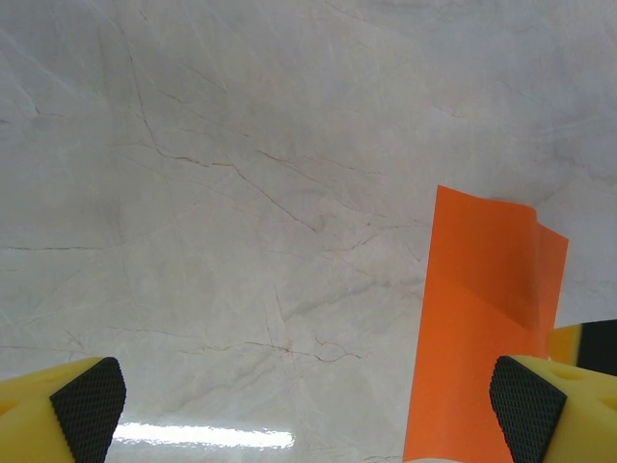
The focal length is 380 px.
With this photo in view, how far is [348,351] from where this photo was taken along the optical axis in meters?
0.228

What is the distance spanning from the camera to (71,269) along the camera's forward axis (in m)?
0.157

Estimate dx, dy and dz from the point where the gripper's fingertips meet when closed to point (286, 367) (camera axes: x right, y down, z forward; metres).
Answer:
(-0.010, 0.039, 0.115)

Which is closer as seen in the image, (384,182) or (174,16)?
(174,16)

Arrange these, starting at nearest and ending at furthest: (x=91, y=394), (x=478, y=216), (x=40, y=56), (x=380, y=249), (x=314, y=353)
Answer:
(x=91, y=394) < (x=40, y=56) < (x=314, y=353) < (x=380, y=249) < (x=478, y=216)

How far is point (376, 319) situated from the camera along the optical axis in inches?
9.38

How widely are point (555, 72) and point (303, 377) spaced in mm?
340

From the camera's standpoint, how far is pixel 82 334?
0.159m

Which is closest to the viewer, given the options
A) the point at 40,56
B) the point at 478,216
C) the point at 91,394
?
the point at 91,394

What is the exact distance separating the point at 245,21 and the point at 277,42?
19 millimetres

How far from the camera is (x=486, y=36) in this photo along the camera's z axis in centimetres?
28.6

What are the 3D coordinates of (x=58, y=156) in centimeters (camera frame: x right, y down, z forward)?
(-10.0, -3.1, 15.4)

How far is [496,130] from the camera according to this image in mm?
294

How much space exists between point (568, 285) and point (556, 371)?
13.39 inches

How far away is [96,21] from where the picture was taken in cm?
15.9

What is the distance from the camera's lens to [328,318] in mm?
220

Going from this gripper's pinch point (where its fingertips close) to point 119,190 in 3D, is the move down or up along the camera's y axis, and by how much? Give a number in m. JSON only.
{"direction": "up", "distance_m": 0.054}

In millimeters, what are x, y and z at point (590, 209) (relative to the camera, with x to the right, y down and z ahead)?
(285, -23, 371)

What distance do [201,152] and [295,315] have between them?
100 millimetres

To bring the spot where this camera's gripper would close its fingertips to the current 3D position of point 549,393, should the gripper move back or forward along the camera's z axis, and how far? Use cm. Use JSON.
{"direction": "back", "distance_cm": 2.2}

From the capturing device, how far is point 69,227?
0.156m

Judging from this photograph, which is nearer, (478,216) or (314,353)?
(314,353)

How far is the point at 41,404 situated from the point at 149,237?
0.112 metres

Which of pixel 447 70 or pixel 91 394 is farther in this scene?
pixel 447 70

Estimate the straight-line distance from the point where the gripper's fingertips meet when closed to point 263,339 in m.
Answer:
0.112

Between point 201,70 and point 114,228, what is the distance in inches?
3.33

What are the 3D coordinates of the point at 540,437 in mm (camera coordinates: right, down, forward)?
(47, 41, 75)
